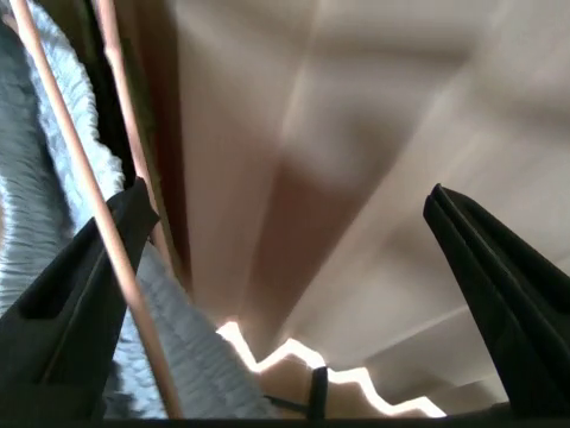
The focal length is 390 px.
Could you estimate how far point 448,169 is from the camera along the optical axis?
0.45 metres

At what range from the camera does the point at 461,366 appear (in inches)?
31.09

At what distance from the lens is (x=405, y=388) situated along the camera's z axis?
0.96 m

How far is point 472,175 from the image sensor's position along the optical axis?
1.454ft

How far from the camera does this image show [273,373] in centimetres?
108.5

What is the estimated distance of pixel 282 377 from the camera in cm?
108.6
